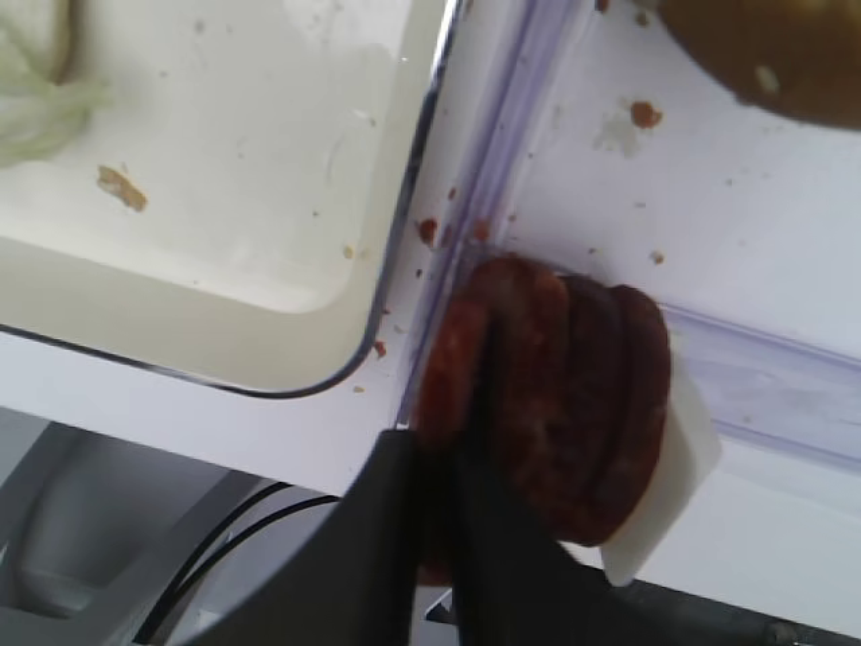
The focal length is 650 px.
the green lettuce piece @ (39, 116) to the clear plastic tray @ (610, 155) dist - 12 cm
